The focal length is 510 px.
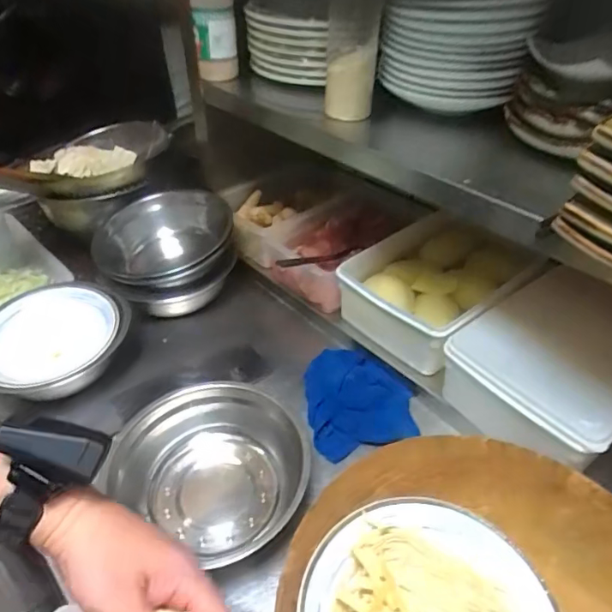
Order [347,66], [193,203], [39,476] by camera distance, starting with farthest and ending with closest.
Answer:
[193,203]
[347,66]
[39,476]

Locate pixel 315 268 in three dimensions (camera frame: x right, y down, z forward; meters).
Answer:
(0.015, -0.057, 0.781)

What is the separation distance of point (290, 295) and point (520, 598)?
0.57 meters

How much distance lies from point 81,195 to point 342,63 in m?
0.53

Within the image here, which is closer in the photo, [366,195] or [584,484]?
[584,484]

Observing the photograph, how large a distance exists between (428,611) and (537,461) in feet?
0.73

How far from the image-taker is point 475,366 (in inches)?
23.30

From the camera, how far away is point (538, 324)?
0.66 m

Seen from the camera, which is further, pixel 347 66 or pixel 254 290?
pixel 254 290

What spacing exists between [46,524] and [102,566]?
0.164 ft

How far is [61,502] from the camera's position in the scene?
13.70 inches

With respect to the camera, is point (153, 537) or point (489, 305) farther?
point (489, 305)

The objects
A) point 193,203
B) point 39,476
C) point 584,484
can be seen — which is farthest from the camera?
point 193,203

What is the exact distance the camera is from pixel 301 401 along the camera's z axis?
72.0 cm

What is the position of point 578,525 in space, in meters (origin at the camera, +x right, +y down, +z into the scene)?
(0.257, 0.207, 0.480)

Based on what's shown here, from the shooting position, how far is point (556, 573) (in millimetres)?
448

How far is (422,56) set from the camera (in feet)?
1.99

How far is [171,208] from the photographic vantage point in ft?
3.01

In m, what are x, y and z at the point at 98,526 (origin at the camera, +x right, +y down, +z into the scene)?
(-0.142, 0.151, 0.348)

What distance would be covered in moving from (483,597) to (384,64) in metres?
0.59

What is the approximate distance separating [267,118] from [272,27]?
0.14m

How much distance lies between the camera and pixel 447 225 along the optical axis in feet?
2.71

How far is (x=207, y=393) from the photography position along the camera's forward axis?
0.66m
